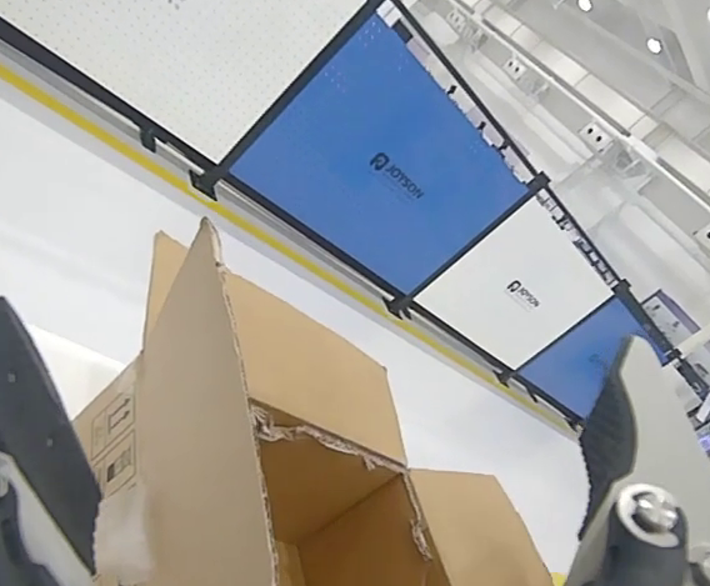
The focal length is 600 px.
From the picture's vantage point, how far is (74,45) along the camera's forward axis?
2.137 meters

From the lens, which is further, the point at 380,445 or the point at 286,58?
the point at 286,58

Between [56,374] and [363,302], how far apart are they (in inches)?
112.08

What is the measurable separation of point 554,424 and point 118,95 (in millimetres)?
4044

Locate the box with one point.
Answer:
[209, 451]

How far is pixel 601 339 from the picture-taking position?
454.9cm

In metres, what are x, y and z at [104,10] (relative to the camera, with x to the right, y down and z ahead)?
(-0.895, -1.015, 2.092)

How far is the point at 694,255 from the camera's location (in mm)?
7838

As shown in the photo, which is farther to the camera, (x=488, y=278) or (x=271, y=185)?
(x=488, y=278)

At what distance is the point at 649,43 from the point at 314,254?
312.34 inches

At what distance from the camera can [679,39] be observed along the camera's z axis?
855.8 centimetres

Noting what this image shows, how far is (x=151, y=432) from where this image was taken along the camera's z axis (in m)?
0.321

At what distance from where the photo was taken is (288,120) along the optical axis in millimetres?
2633

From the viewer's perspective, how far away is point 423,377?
3.315m

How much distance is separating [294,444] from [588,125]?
8969mm

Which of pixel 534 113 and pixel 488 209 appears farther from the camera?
pixel 534 113

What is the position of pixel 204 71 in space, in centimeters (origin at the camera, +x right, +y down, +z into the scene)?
(-59.9, -88.6, 237.0)

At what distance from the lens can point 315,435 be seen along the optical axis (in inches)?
20.30
